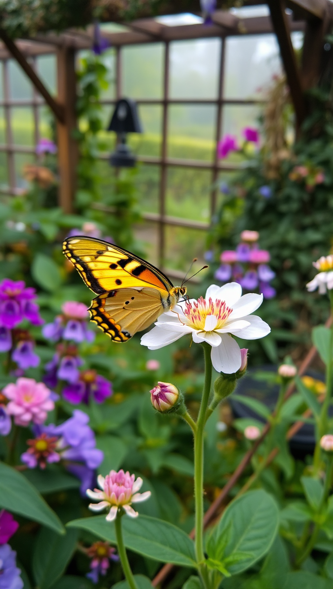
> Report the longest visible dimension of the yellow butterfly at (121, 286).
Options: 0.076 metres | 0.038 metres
0.076 metres
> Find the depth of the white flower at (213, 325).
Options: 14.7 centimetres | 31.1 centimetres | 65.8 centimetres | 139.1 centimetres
31.1 centimetres
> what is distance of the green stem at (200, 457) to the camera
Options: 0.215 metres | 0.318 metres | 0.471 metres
0.318 metres
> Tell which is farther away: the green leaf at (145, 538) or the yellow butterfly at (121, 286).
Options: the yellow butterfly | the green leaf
the yellow butterfly
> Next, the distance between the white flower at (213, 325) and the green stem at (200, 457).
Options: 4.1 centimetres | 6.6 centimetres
6.6 centimetres
